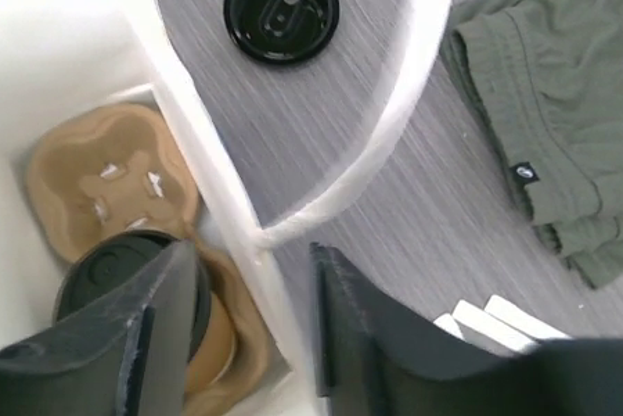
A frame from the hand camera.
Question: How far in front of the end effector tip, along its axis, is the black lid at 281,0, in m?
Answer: About 0.314 m, forward only.

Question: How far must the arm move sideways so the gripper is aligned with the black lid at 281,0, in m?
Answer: 0.016 m to the right, approximately.

